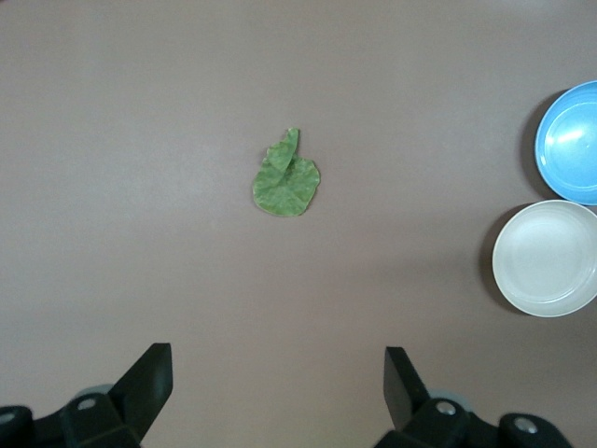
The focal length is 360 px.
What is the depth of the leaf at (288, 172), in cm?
60.2
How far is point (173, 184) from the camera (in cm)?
61.7
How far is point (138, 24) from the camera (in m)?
0.592
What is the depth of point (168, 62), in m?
0.597
